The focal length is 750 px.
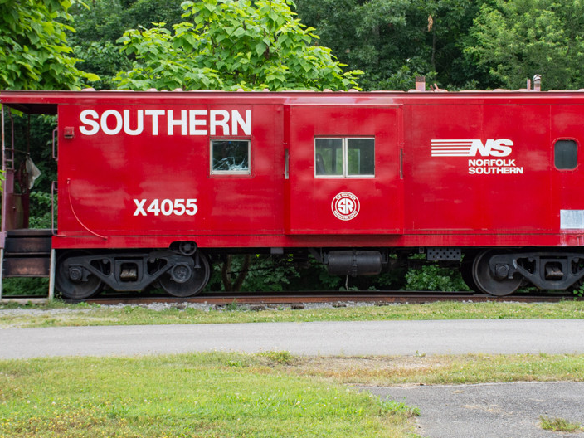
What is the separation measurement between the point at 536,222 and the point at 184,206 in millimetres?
6112

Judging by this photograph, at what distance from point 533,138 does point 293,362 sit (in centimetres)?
733

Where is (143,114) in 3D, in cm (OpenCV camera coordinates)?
(-255, -179, 1301)

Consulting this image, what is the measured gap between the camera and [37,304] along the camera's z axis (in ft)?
42.6

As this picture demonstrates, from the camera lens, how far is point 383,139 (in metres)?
12.7

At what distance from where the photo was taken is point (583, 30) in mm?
23894

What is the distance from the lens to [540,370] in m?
6.85

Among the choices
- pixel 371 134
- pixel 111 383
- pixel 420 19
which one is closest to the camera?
pixel 111 383

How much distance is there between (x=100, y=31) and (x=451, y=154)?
16188 mm

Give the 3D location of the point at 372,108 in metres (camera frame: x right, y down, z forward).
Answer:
(1.36, -1.89, 12.71)

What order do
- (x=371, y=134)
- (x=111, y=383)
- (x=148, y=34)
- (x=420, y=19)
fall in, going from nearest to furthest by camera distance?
(x=111, y=383) < (x=371, y=134) < (x=148, y=34) < (x=420, y=19)

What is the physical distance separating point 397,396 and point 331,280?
14831 mm

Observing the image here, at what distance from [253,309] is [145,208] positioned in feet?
8.50

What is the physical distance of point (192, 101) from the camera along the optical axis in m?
12.9

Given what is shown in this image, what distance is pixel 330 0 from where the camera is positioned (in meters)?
24.6

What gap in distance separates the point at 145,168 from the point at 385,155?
4124 millimetres

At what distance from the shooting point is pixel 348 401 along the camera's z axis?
18.9 ft

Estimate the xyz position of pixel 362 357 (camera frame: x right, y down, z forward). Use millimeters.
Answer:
(741, 1448, 7813)

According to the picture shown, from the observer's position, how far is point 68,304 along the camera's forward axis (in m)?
12.9

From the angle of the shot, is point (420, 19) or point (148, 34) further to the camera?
point (420, 19)

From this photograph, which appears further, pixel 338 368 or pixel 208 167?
pixel 208 167

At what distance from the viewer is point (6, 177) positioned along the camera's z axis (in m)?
13.6

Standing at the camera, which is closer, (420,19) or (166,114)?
(166,114)
